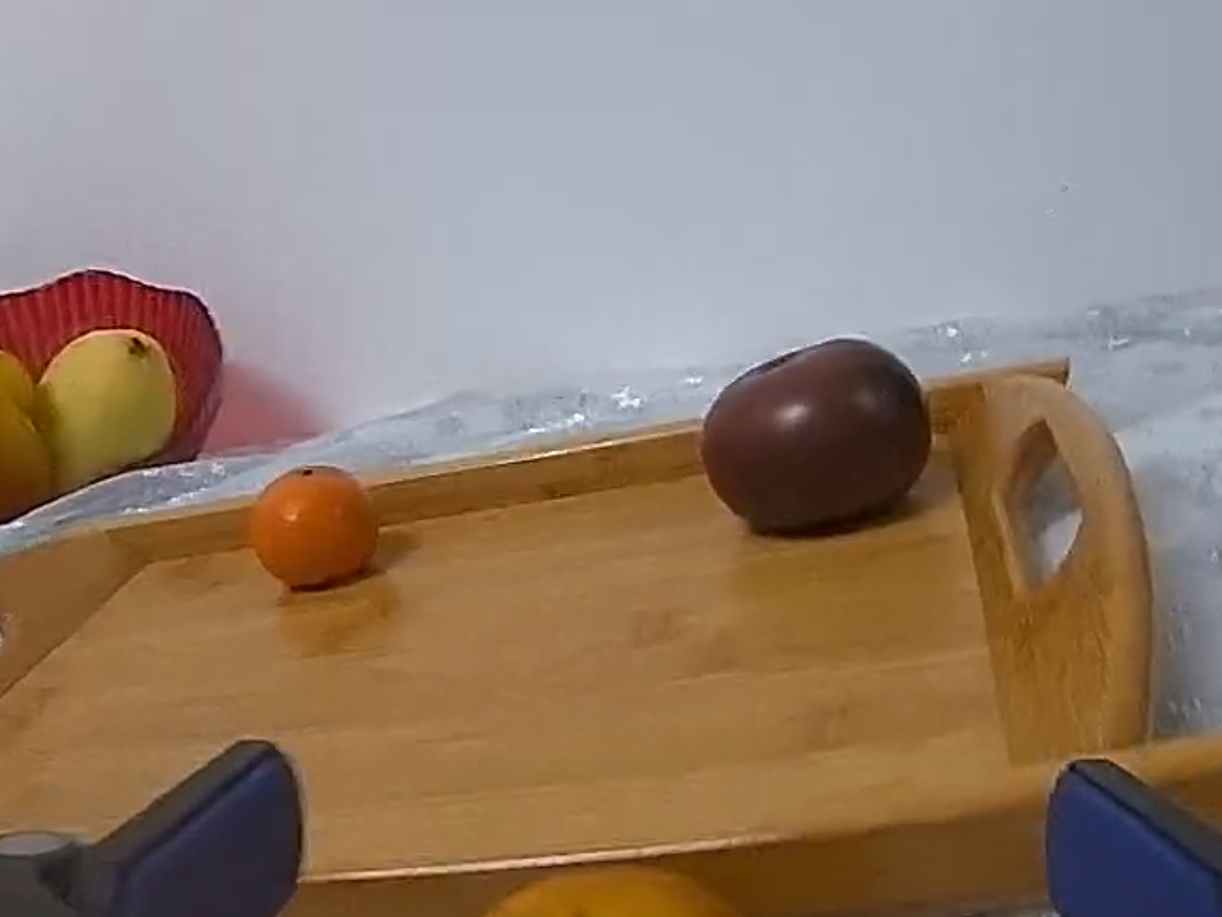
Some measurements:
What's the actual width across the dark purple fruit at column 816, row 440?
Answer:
6.5 cm
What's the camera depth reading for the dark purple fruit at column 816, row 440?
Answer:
37.9 cm
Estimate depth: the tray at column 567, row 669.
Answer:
34.4 cm
